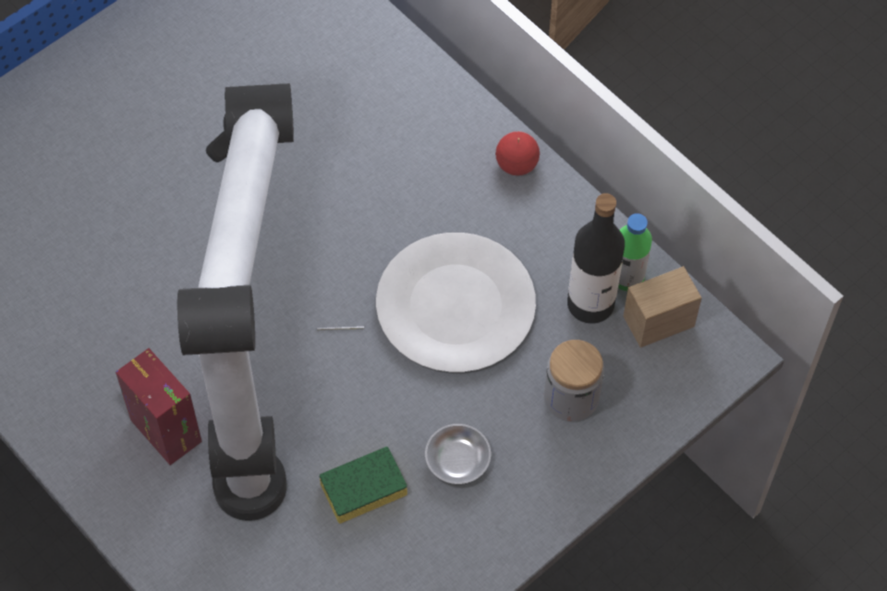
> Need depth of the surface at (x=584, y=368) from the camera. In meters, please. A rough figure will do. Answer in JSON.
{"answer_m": 2.9}
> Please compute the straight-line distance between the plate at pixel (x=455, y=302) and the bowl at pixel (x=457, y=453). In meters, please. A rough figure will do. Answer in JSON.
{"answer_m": 0.3}
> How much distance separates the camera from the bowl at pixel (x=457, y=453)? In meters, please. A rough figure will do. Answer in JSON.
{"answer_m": 2.9}
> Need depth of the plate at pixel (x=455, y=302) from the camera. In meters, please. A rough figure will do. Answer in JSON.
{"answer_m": 3.0}
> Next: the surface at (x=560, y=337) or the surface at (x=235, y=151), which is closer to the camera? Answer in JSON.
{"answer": "surface at (x=235, y=151)"}
